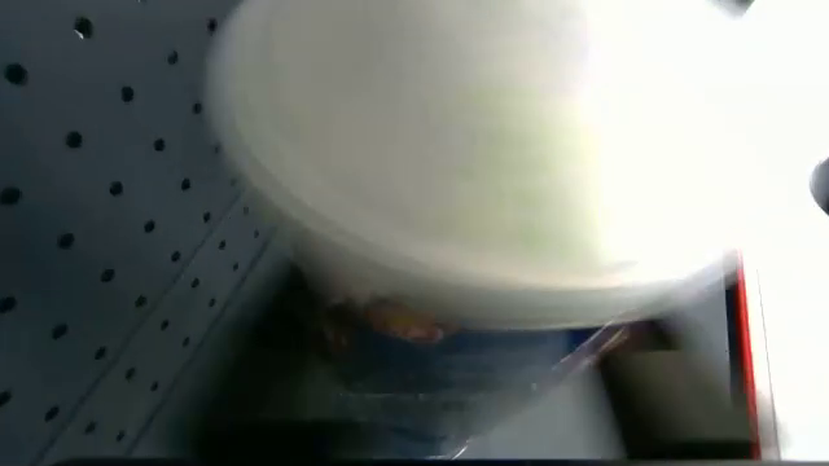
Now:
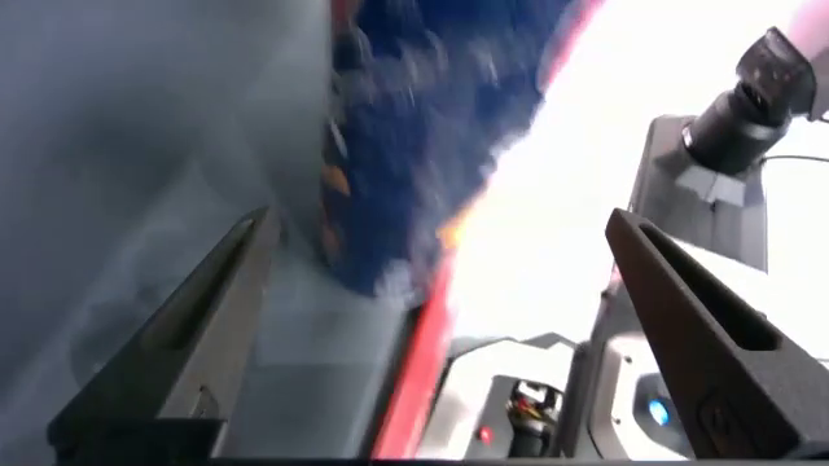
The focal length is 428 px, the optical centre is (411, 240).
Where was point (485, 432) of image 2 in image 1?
out of view
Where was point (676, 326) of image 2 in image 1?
on the gripper
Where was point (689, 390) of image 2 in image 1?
on the gripper
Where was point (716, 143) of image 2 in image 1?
out of view
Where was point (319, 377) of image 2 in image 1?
out of view
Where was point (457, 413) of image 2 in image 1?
out of view
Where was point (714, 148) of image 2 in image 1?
out of view
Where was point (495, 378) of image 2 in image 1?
out of view
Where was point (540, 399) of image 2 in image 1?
out of view
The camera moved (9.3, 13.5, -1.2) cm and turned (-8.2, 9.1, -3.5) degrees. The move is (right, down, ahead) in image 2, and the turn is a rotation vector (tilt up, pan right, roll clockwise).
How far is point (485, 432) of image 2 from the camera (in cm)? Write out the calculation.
Same point in image 1: out of view, so can't triangulate
Depth ≈ 88.3 cm
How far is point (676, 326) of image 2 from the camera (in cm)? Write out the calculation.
Same point in image 1: it moves with the camera, so can't triangulate
Depth ≈ 9.5 cm
